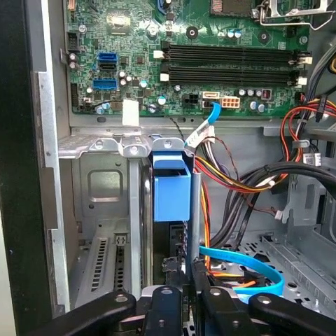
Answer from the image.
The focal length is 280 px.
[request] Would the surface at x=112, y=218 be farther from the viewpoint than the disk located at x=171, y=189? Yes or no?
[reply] Yes.
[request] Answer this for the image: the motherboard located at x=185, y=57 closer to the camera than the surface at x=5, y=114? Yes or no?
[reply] No.
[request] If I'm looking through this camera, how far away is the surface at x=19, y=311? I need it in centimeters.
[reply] 14
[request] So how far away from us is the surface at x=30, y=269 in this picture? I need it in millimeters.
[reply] 139
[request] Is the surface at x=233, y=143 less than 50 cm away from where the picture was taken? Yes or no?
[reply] Yes.
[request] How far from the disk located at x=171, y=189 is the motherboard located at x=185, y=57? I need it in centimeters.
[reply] 17
